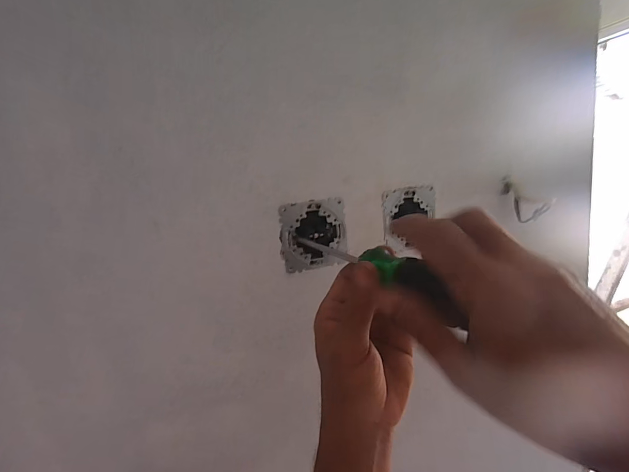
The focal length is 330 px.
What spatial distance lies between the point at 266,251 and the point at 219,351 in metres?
0.110

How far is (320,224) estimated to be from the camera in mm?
349

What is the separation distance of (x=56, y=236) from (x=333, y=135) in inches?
10.36

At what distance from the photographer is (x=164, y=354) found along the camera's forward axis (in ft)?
1.036

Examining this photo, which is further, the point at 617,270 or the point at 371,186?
the point at 617,270

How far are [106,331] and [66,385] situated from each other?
0.056 metres

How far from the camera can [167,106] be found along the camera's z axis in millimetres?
290

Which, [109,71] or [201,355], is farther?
[201,355]

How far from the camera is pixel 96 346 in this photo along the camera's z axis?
0.978 feet

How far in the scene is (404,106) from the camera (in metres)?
0.368

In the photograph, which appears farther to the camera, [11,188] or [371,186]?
[371,186]

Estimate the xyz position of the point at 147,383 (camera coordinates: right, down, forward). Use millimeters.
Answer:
(-157, 139, 314)

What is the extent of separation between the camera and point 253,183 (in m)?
0.322

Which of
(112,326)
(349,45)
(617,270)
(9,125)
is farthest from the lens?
(617,270)

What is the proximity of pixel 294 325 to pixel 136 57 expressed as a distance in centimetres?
27.9

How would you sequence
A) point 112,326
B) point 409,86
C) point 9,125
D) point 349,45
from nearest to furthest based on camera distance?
point 9,125 → point 112,326 → point 349,45 → point 409,86

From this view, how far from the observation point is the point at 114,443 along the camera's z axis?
313 millimetres

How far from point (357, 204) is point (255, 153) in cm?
11.9

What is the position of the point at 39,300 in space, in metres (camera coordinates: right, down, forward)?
(-0.228, 0.054, 0.277)

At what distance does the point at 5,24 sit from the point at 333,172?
28.3 cm

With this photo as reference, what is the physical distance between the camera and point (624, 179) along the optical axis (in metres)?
0.865

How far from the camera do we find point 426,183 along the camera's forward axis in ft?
1.261

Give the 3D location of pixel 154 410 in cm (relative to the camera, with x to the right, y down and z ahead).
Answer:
(-15.3, 16.7, 31.9)
